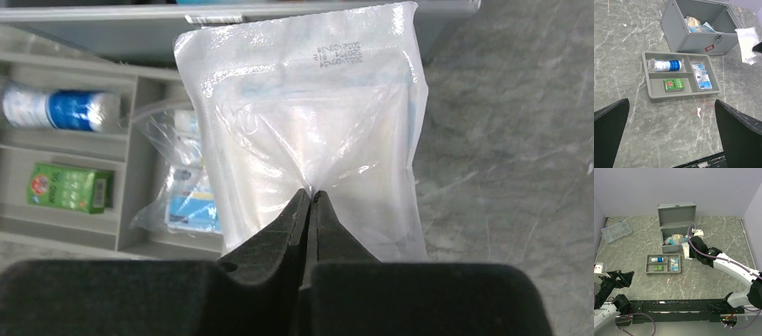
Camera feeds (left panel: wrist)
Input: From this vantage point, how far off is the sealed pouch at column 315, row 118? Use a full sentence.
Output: Judging by eye, the sealed pouch at column 315, row 118 is 142 mm from the camera.
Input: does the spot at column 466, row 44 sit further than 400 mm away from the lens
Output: Nope
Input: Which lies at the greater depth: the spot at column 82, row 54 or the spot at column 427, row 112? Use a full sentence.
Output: Seen from the camera, of the spot at column 82, row 54 and the spot at column 427, row 112 the further one is the spot at column 82, row 54.
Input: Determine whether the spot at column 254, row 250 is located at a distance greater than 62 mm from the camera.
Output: Yep
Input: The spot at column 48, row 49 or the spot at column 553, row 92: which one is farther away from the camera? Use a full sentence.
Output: Depth comparison of the spot at column 48, row 49 and the spot at column 553, row 92: the farther is the spot at column 48, row 49.
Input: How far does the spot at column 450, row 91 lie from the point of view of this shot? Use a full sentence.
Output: Relative to the camera, the spot at column 450, row 91 sits at a depth of 279 mm.
